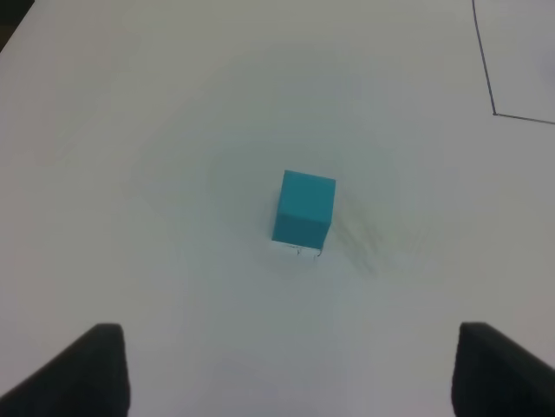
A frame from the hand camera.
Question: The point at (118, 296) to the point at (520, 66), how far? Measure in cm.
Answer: ~50.2 cm

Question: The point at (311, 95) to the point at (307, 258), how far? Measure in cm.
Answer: ~19.1 cm

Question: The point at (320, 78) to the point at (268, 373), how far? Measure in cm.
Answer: ~31.4 cm

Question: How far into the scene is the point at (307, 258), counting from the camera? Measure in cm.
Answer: ~40.9 cm

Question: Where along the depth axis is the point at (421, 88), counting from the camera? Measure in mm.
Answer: ~556 mm

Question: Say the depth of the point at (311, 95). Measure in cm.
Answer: ~52.6 cm

